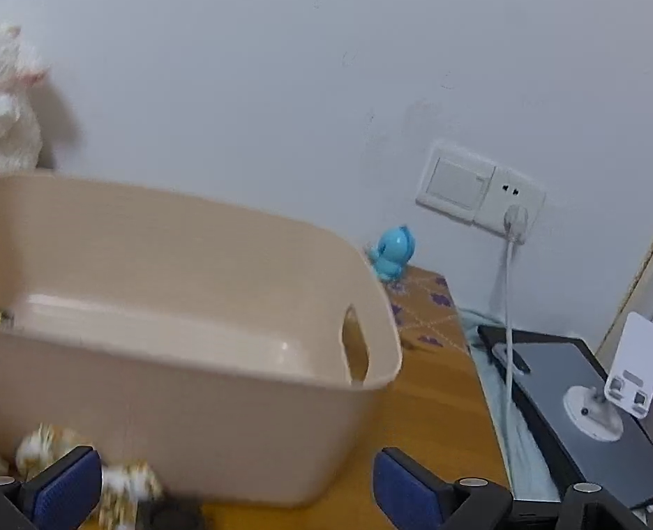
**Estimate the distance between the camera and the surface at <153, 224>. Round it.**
Somewhere near 39 centimeters.

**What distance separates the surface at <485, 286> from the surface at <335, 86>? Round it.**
Roughly 35 centimeters in a straight line.

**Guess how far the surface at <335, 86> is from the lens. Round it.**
Close to 62 centimeters.

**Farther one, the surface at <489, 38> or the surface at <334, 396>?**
The surface at <489, 38> lies farther out.

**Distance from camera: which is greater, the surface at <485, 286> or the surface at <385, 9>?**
The surface at <485, 286> is farther.

